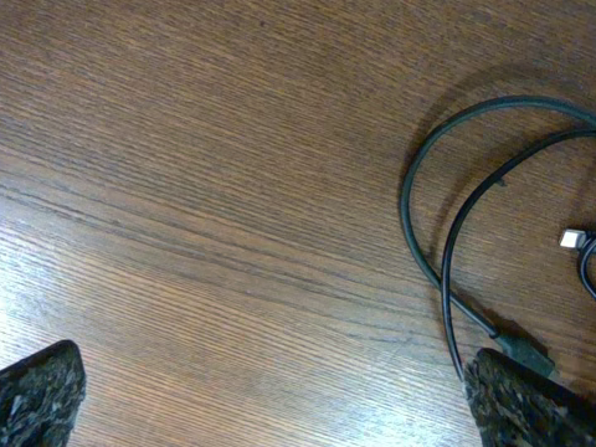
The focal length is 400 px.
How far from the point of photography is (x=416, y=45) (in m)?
0.16

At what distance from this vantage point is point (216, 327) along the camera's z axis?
0.613ft

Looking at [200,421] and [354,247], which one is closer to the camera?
[354,247]

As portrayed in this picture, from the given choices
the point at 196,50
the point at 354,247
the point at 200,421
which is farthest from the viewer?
the point at 200,421

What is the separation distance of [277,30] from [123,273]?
0.12 m

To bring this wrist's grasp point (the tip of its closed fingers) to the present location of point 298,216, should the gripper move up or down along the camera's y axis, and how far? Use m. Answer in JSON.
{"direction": "up", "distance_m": 0.037}

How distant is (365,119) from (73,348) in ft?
0.43

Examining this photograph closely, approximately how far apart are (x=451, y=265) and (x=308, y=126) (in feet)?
0.29

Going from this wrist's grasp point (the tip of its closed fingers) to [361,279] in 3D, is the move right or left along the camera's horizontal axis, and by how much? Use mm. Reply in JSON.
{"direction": "right", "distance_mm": 33}

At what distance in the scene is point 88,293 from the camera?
182 mm

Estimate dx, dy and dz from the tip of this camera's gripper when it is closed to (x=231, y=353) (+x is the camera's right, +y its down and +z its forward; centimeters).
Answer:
(-2.8, 2.8, 9.5)

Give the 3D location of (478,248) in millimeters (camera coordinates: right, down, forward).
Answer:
(79, 11, 179)

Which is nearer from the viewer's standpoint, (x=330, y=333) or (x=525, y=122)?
(x=525, y=122)

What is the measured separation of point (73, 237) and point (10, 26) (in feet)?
0.29

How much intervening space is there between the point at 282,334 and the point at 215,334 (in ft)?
0.10

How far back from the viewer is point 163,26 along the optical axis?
0.16m

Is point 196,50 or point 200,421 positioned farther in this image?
point 200,421

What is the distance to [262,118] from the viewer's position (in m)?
0.17

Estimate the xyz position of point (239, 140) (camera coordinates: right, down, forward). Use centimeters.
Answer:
(-2.5, -3.4, 16.7)

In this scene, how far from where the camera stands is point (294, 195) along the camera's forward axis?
17.3 cm

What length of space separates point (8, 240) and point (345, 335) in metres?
0.16

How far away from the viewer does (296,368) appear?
19.3 cm

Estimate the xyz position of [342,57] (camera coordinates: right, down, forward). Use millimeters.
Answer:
(17, -65, 159)

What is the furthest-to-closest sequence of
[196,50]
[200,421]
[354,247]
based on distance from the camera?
[200,421] > [354,247] > [196,50]

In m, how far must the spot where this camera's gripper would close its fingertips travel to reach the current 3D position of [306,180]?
0.09

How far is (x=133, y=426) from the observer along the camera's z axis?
0.655 ft

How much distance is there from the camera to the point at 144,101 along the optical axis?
0.533ft
